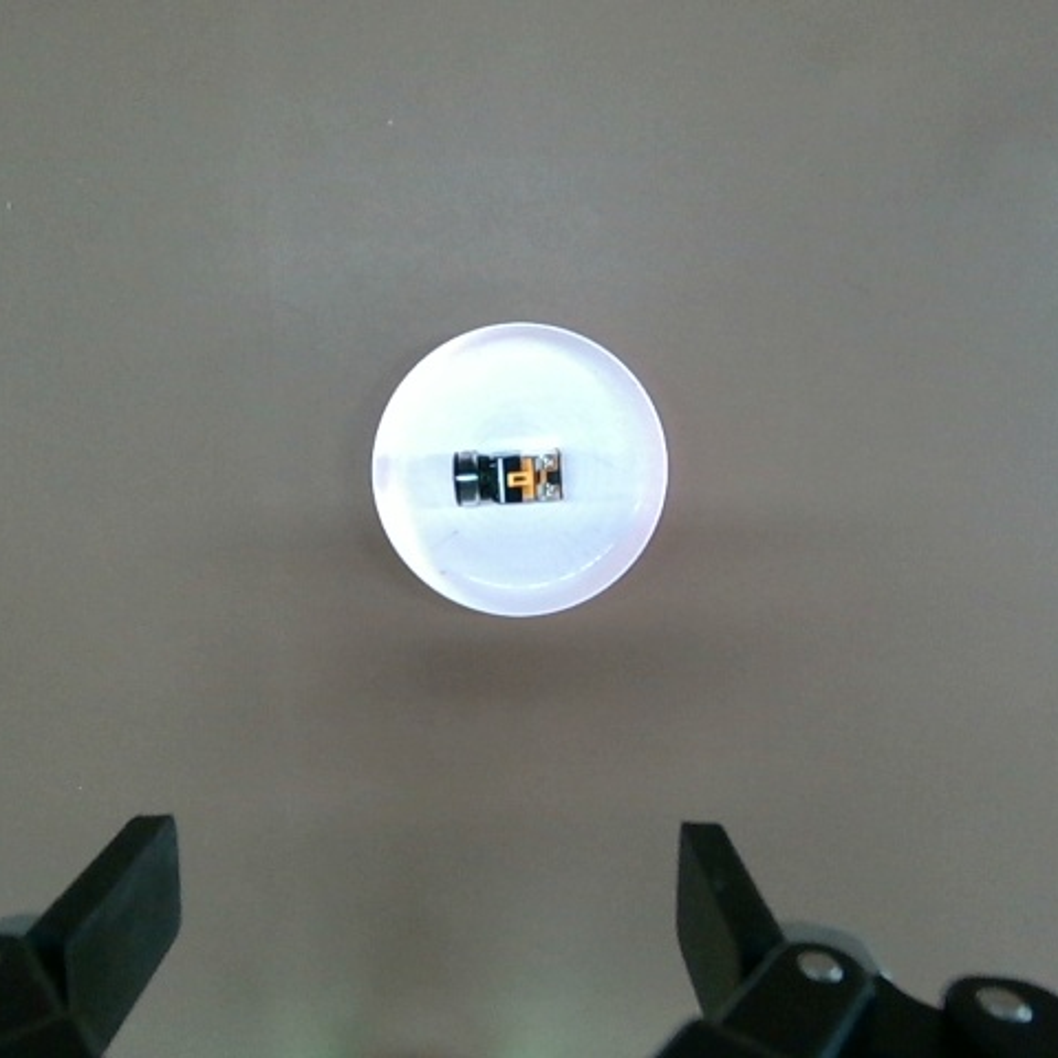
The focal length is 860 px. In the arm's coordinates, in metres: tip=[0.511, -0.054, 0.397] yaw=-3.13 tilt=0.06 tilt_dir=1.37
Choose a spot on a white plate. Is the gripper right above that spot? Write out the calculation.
White plate: at (510, 386)
Going straight down, the gripper lands at: (476, 520)
Error right in the image ~ 0.023 m
Error up in the image ~ 0.085 m
Image right, in the arm's axes = (cos(yaw), sin(yaw)) = (cos(-3.13), sin(-3.13)) = (-1.000, -0.012)
Image up, in the arm's axes = (-sin(yaw), cos(yaw)) = (0.012, -1.000)
Move = error right * image right + error up * image up = 0.023 * (-1.000, -0.012) + 0.085 * (0.012, -1.000) = (-0.022, -0.085) m
New position = tip + move = (0.511, -0.054) + (-0.022, -0.085) = (0.489, -0.139) m
Length of the move = sqrt((-0.022)**2 + (-0.085)**2) = 0.088 m
Lined up (within 0.02 m)? 0.088 >= 0.02, so no
